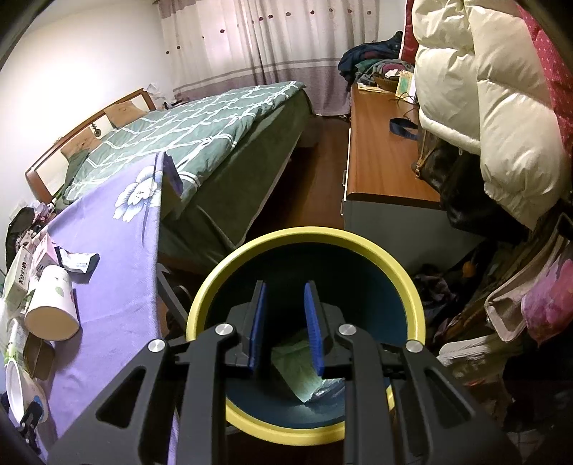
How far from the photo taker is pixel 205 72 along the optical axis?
230.8cm

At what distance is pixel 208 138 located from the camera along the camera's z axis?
86.6 centimetres

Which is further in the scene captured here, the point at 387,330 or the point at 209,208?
the point at 209,208

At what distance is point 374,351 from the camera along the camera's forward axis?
2.44 inches

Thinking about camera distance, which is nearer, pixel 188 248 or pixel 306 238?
pixel 306 238

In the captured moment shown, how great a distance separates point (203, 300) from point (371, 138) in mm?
731

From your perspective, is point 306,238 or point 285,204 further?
point 285,204

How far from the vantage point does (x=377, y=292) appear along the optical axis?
0.770 ft

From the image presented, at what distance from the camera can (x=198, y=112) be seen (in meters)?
1.453

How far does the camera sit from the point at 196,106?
68.28 inches

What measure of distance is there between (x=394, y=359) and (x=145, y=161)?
0.482 metres

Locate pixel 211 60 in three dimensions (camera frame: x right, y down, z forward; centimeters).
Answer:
(-98.0, -235.4, 216.6)

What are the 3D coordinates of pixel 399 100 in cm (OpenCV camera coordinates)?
(72.2, -83.6, 104.9)

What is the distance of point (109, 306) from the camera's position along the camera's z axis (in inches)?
6.58

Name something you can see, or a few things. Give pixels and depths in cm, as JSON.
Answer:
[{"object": "yellow-rimmed bin", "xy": [304, 233], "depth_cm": 25.9}, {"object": "wooden cabinet", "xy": [380, 150], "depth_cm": 61.3}, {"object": "bed", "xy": [201, 136], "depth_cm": 93.3}, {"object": "green wrapper", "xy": [301, 372], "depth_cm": 33.1}]

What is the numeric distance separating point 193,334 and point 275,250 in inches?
5.42

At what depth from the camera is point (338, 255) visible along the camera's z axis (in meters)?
0.258
